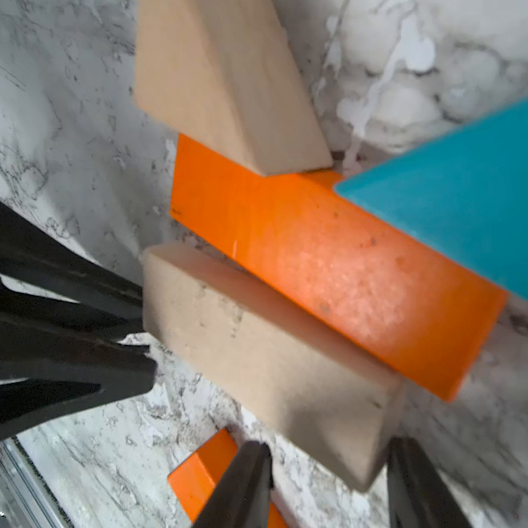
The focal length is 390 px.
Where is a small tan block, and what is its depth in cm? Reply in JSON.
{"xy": [312, 385], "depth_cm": 8.6}
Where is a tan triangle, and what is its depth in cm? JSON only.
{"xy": [217, 75], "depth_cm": 7.4}
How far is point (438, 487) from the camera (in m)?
0.07
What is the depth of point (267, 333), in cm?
9.1
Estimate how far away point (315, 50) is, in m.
0.09
